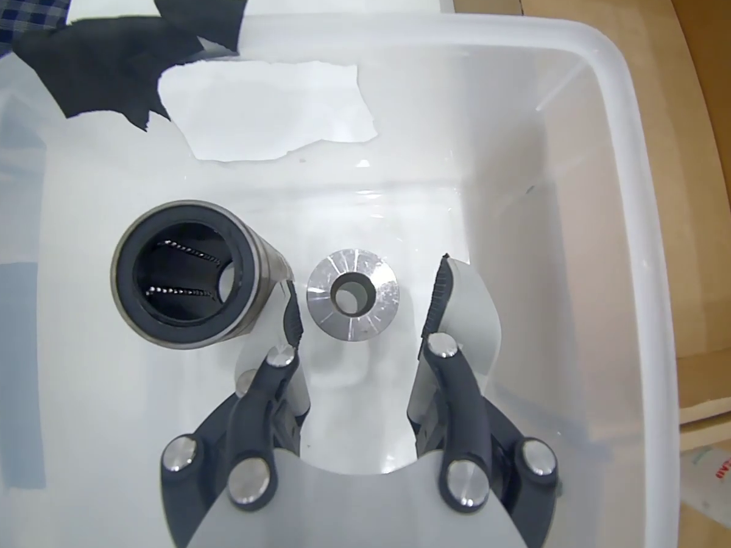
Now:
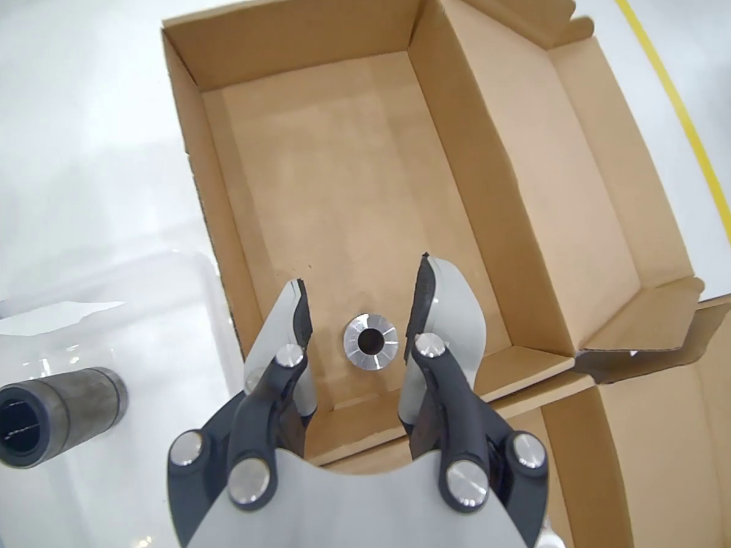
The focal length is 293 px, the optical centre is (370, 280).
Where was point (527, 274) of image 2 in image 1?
out of view
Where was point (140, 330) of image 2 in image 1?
[327, 205]
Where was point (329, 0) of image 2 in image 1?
out of view
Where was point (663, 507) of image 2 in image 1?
out of view
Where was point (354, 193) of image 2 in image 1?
hidden
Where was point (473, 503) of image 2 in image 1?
on the gripper
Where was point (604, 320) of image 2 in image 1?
out of view
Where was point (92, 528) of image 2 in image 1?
hidden
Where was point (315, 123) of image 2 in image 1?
[575, 18]
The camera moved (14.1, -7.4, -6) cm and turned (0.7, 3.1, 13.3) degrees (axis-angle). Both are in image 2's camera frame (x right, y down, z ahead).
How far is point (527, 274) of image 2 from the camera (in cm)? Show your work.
In image 1: out of view, so can't triangulate
Depth ≈ 21.5 cm
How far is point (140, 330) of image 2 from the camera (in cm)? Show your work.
In image 1: (327, 205)
Lens distortion: small
Without the rotation = (327, 205) rotated by (-0.7, -3.1, -13.3) degrees = (295, 222)
Disparity in x = 295 - 140 = 155 px
Pixels from centre = 295 - 370 = -75 px
Depth = (focal length × move right - pixels from centre × move ahead) / disparity = (293 × 14.1 - (-75) × (-6)) / 155 = (4131.3 - 450) / 155 = 3681.3 / 155 = 23.8 cm
